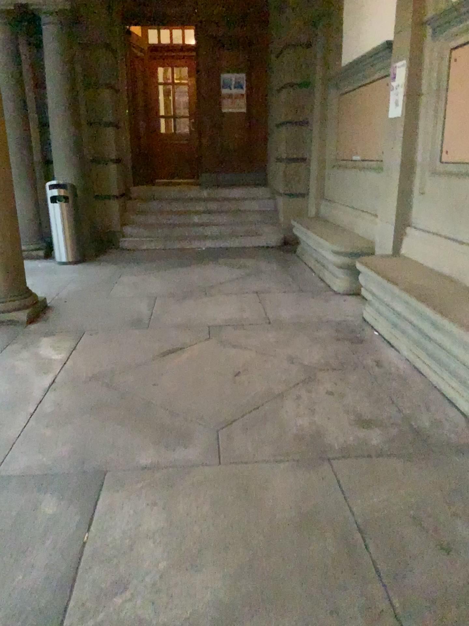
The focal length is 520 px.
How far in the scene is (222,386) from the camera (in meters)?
3.06

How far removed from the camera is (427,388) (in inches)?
117

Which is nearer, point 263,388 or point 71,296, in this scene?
point 263,388

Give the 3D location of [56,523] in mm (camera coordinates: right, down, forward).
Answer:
(-661, 808, 1936)

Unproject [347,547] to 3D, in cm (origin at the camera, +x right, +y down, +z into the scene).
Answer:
(39, 83, 179)

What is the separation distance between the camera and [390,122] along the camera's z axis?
4375 millimetres

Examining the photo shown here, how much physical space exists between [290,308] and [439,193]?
147 cm

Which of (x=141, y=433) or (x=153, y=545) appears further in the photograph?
(x=141, y=433)

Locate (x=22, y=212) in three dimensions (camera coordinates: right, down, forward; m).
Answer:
(-1.85, -0.81, 4.54)

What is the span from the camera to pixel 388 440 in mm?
2451

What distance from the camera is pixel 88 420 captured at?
2.68 m

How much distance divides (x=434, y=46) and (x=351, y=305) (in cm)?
208

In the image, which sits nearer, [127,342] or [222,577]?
[222,577]

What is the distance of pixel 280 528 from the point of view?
189 centimetres

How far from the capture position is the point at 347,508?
78.2 inches

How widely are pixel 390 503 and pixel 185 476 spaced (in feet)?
2.74

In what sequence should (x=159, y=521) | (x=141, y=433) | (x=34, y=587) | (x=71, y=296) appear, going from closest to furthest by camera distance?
(x=34, y=587), (x=159, y=521), (x=141, y=433), (x=71, y=296)

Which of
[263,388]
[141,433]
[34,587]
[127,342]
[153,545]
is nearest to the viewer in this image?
[34,587]

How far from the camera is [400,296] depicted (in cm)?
330

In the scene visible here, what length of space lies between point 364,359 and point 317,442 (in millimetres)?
1078

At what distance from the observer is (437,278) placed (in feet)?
10.8

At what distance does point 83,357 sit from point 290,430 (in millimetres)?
1633

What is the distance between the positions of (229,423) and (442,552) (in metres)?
1.16
